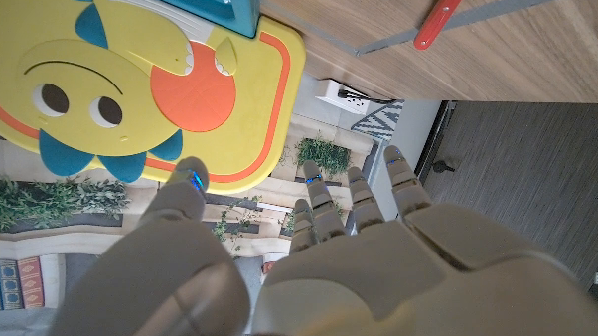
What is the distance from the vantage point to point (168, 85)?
0.345 metres

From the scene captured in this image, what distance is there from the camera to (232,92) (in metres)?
0.365

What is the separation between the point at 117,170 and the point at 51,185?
11.44 inches

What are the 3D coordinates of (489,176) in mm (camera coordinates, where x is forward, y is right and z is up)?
(1424, 1247, -53)

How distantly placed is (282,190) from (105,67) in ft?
1.611

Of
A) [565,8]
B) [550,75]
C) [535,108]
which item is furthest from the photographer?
[535,108]

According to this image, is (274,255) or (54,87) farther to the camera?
(274,255)

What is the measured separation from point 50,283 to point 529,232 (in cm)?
204.3

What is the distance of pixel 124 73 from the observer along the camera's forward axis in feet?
1.088

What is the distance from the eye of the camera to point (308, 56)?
47.9 centimetres

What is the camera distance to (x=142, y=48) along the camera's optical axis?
0.328 m

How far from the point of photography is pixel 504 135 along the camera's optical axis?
1.391 meters

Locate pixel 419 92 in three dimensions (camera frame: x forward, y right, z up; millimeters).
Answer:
(466, 253, 143)

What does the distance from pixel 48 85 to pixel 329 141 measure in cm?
61.6

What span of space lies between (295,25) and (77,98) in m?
0.332

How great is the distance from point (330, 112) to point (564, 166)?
4.466 ft

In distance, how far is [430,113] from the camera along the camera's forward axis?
1.749 metres

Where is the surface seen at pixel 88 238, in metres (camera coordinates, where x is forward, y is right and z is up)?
(0.570, -0.540, -0.167)

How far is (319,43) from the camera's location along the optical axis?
0.389 m

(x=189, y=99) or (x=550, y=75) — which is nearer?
(x=550, y=75)

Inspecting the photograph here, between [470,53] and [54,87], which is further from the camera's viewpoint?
[54,87]

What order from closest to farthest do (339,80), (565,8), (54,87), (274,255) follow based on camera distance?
(565,8), (54,87), (339,80), (274,255)

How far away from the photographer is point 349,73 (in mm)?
494
